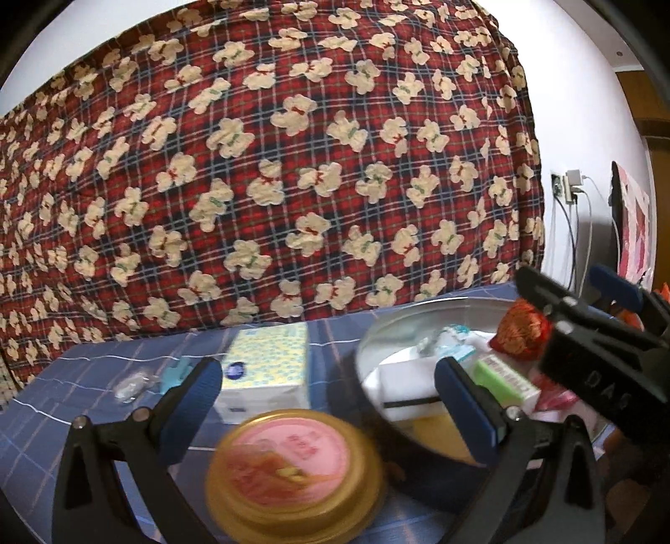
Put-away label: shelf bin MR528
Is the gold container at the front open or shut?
Shut, with its lid on

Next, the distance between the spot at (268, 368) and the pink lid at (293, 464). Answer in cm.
11.5 centimeters

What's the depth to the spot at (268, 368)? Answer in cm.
23.1 centimeters

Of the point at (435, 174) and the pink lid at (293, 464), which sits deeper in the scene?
the point at (435, 174)

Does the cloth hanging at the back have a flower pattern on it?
Yes, the hanging cloth has cream flowers on it.

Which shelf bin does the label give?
MR528

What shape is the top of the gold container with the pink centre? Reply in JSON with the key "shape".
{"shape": "round"}

